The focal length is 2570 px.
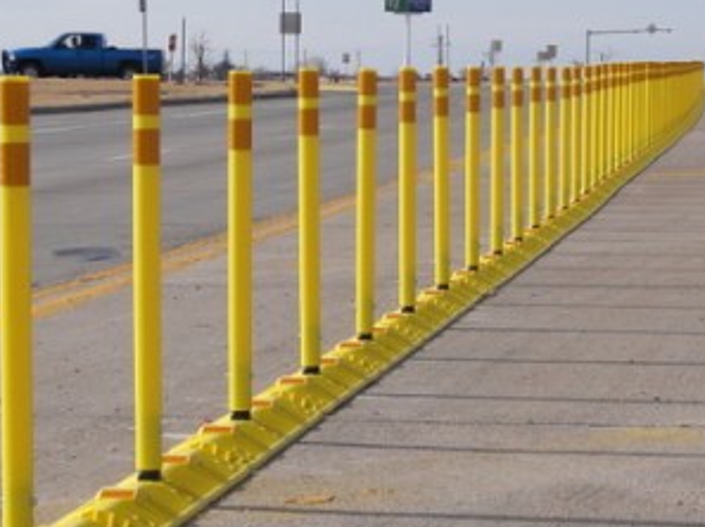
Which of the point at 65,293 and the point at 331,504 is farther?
the point at 65,293

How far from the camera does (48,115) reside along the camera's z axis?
4865 centimetres

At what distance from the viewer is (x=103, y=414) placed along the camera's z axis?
9506mm

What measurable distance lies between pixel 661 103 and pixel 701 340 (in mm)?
22919

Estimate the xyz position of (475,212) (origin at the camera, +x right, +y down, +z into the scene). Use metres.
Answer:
(0.69, -0.29, 14.41)

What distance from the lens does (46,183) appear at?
24.8m

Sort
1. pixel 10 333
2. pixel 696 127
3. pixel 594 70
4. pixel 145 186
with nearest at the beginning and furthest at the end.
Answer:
pixel 10 333 < pixel 145 186 < pixel 594 70 < pixel 696 127

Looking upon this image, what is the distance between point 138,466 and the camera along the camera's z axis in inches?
296

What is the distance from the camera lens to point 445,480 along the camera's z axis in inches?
317

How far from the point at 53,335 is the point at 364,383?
235 cm

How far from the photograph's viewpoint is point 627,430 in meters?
9.04

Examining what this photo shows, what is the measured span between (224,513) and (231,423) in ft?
3.48

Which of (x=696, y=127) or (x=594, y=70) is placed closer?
(x=594, y=70)

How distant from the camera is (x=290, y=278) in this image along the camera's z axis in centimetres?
1504

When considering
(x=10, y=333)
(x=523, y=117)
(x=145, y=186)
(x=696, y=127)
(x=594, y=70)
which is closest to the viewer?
(x=10, y=333)

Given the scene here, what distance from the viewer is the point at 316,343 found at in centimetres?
987

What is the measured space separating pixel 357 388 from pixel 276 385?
59 cm

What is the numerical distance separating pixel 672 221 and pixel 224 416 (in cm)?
1061

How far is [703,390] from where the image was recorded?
10.1 metres

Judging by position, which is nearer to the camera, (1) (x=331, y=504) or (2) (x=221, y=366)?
(1) (x=331, y=504)

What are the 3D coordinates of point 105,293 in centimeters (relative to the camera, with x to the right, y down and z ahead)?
(-136, 16, 1410)

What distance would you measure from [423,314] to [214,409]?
9.14ft

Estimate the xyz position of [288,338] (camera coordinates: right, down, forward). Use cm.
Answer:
(-30, 35, 1191)
